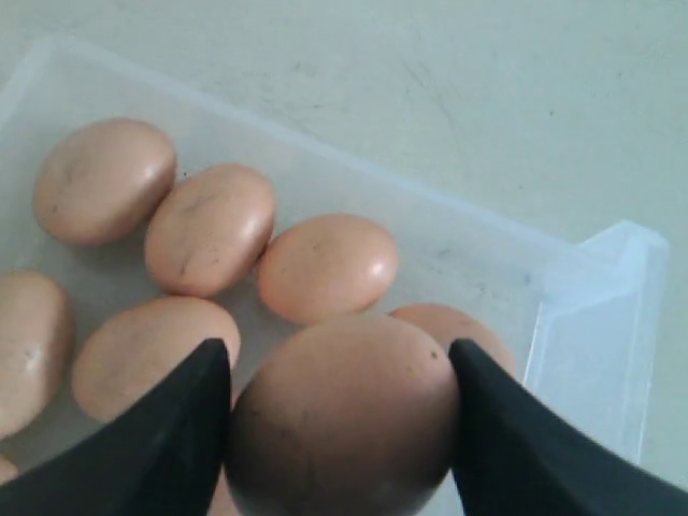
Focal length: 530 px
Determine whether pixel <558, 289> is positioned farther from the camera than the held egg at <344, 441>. Yes
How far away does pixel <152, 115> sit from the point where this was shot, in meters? It's 0.250 m away.
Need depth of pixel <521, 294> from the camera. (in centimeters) 26.2 cm from the camera.
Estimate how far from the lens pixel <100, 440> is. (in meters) Close to 0.077 m.
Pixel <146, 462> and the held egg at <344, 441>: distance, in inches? Roughly 1.3 in in a straight line.
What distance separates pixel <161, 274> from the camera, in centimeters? Somewhere near 19.8 cm.
